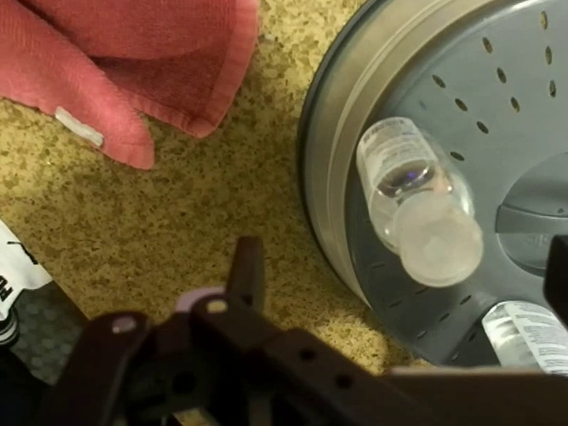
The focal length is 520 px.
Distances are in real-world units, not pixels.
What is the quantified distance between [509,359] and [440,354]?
4.9 cm

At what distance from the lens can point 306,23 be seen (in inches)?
11.62

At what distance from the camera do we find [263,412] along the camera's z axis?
0.10 meters

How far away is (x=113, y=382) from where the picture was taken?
0.09 m

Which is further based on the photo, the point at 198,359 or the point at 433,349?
the point at 433,349

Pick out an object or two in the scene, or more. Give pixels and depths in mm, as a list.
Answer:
- cap (440, 248): 148 mm

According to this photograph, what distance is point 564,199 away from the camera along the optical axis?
0.25 metres

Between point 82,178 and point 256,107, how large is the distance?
0.12 meters

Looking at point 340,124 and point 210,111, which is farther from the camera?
point 210,111

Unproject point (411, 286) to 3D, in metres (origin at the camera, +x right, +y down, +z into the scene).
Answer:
(0.065, 0.037, 0.262)

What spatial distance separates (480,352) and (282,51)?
200 mm

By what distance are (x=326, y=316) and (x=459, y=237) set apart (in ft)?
0.77

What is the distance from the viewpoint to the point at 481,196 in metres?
0.24

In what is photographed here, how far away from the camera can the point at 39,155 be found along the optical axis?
0.34 metres

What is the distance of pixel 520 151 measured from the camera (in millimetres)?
232

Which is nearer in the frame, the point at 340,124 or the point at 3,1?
the point at 3,1

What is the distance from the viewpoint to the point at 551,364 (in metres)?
0.21

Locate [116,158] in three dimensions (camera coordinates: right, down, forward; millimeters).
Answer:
(-95, -31, 304)
